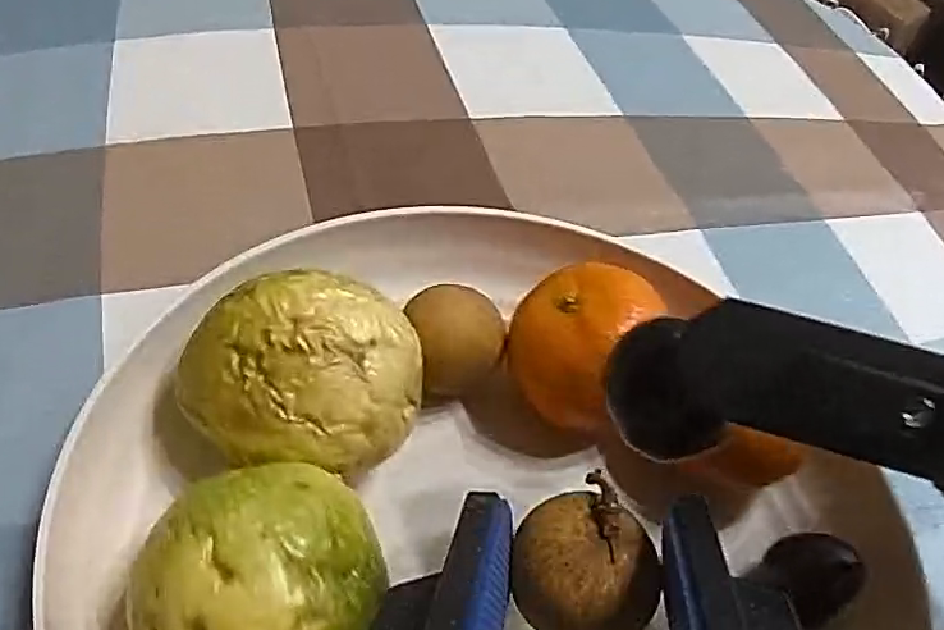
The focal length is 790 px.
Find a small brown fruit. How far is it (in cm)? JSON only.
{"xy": [589, 573], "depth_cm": 11.4}
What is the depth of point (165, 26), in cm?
26.7
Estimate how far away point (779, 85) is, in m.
0.38
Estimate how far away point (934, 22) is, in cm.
147.6
